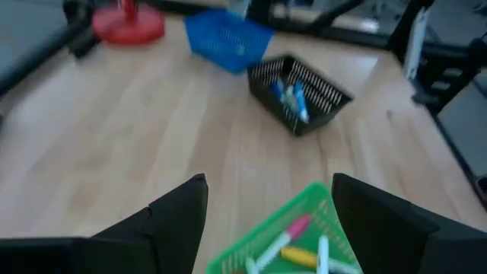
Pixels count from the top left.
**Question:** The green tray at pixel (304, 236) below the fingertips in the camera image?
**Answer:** Yes

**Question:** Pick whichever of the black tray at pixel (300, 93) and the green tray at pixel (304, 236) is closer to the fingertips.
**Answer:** The green tray

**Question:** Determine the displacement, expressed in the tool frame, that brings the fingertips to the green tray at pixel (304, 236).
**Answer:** 2.2 inches right, 5.5 inches down and 5.0 inches forward

